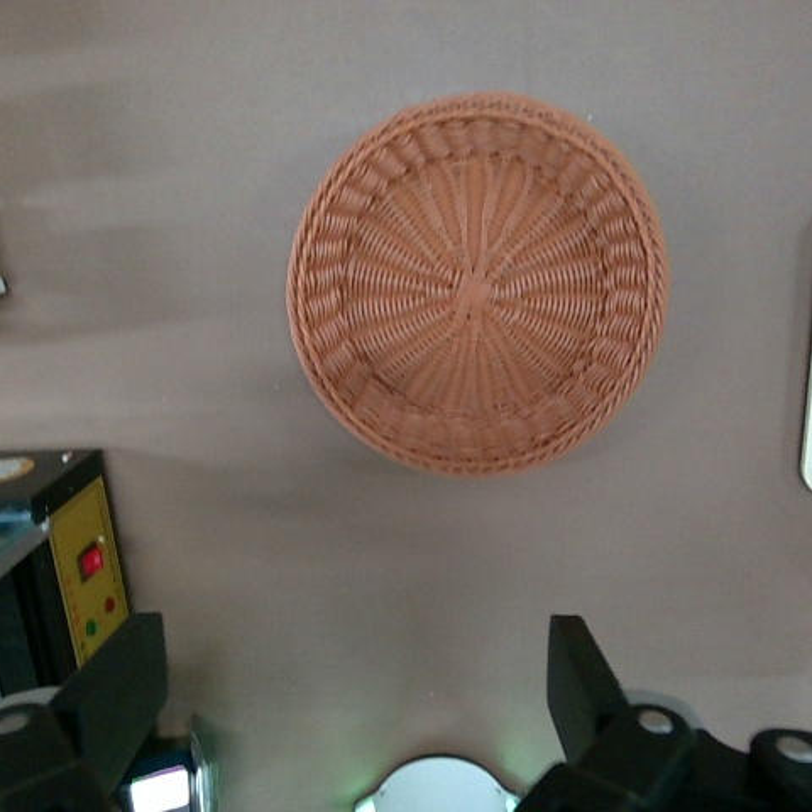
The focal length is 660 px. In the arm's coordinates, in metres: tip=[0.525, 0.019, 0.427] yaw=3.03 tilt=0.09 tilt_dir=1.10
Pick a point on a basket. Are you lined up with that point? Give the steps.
Basket: at (477, 283)
Where the gripper would land: (409, 354)
Gap right in the image ≈ 0.058 m
Gap up in the image ≈ 0.061 m
Image right, in the arm's axes = (cos(yaw), sin(yaw)) = (cos(3.03), sin(3.03)) = (-0.994, 0.111)
Image up, in the arm's axes = (-sin(yaw), cos(yaw)) = (-0.111, -0.994)
Move = gap right × image right + gap up × image up = 0.058 × (-0.994, 0.111) + 0.061 × (-0.111, -0.994) = (-0.064, -0.054) m
New position = tip + move = (0.525, 0.019) + (-0.064, -0.054) = (0.461, -0.035) m
Length of the move = √((-0.064)² + (-0.054)²) = 0.084 m
Lined up (within 0.02 m)? 0.084 ≥ 0.02, so no
